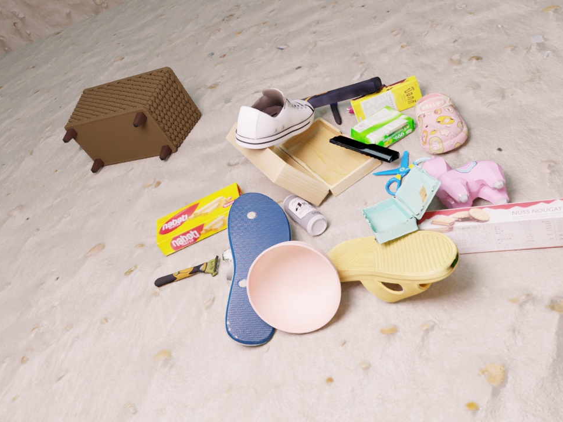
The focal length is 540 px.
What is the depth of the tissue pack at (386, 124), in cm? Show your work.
Edges: (350, 135), (414, 123)
Physical size across the view ~ 13.7 cm
Size in the image = sqrt((414 - 350)**2 + (135 - 123)**2) = 65 px
Depth = focal length * physical size / size in the image = 540 * 13.7 / 65 = 113.8 cm
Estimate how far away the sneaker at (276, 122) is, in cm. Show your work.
Edges: (236, 142), (310, 103)
Physical size across the view ~ 17.0 cm
Size in the image = sqrt((310 - 236)**2 + (142 - 103)**2) = 84 px
Depth = focal length * physical size / size in the image = 540 * 17.0 / 84 = 109.3 cm
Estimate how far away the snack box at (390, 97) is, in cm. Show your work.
Edges: (354, 114), (420, 88)
Physical size across the view ~ 15.5 cm
Size in the image = sqrt((420 - 354)**2 + (114 - 88)**2) = 71 px
Depth = focal length * physical size / size in the image = 540 * 15.5 / 71 = 117.9 cm
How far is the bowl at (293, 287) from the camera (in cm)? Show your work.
Edges: (246, 287), (341, 287)
Physical size across the view ~ 15.2 cm
Size in the image = 341 - 246 = 95 px
Depth = focal length * physical size / size in the image = 540 * 15.2 / 95 = 86.4 cm
